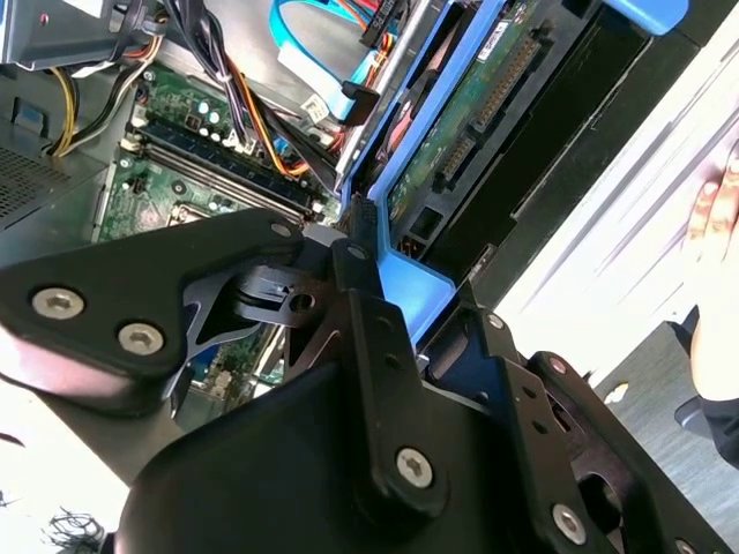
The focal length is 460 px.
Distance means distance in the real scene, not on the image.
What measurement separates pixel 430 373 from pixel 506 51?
0.299 feet

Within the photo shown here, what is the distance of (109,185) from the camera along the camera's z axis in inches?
14.74

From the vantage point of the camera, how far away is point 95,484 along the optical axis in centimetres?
6.1

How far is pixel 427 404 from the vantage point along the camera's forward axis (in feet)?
0.249

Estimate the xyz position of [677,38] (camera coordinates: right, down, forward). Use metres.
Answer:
(0.120, -0.092, 0.176)

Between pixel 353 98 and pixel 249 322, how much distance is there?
3.53 inches

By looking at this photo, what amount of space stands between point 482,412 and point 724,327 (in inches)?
18.83

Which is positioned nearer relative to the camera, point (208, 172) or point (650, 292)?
point (208, 172)

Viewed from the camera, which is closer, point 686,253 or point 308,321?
point 308,321

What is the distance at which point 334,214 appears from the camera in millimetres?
372

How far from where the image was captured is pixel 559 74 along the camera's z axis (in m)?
0.121

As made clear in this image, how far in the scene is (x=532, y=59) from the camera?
12.2 cm

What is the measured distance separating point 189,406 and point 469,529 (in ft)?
1.294

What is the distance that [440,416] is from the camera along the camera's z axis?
0.084 metres

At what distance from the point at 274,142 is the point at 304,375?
257mm

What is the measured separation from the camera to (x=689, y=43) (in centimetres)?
17.6

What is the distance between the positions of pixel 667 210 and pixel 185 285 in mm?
435

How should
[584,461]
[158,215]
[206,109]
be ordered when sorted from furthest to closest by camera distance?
[158,215]
[206,109]
[584,461]

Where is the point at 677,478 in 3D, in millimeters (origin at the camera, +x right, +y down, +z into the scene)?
(1290, 853, 1887)

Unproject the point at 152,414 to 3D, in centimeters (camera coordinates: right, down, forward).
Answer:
(-3.2, 2.1, 6.7)

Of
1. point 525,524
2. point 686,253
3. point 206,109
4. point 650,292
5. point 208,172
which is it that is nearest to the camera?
point 525,524

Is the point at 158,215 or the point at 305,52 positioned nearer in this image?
the point at 305,52

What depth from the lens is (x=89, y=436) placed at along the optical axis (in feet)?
0.197
